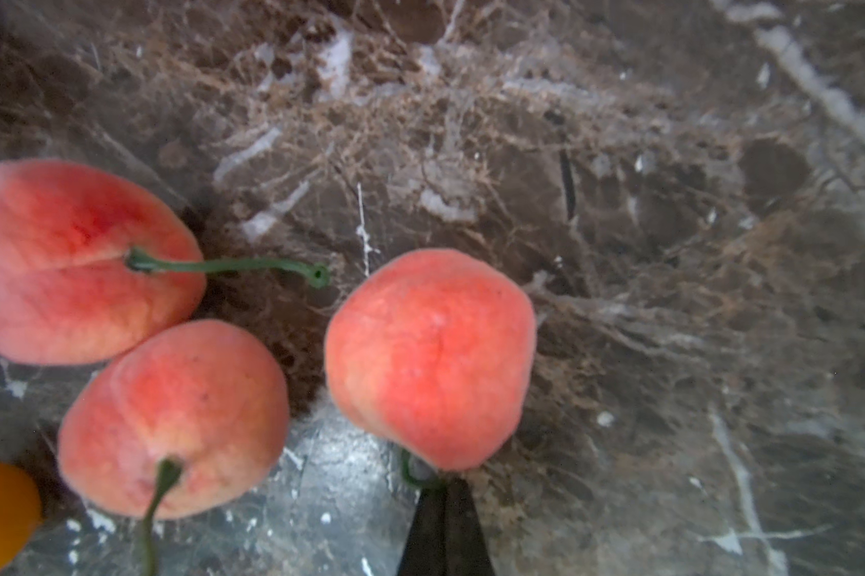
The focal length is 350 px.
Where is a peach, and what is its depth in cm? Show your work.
Pixel: (187, 400)
Opposite edges: (130, 351), (219, 505)
Span in pixels = sqrt((219 - 130)^2 + (505 - 351)^2) = 178 px
Actual span ≈ 3.6 cm
Depth = focal length * actual span / span in pixels = 350 * 3.6 / 178 = 7.1 cm
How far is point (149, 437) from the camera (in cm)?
6.7
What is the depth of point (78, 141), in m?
0.101
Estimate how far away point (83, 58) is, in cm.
9.9
